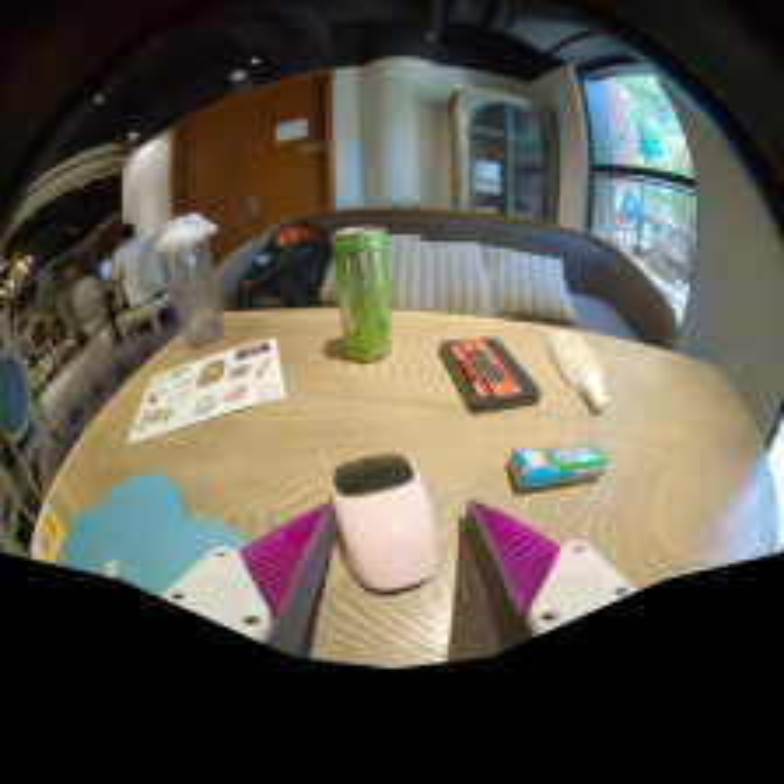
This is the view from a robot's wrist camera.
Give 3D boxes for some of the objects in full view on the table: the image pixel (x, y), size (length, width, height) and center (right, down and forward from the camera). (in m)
pink computer mouse: [386, 526]; [0.086, 0.056, 0.035]; [-0.005, 0.082, 0.179] m

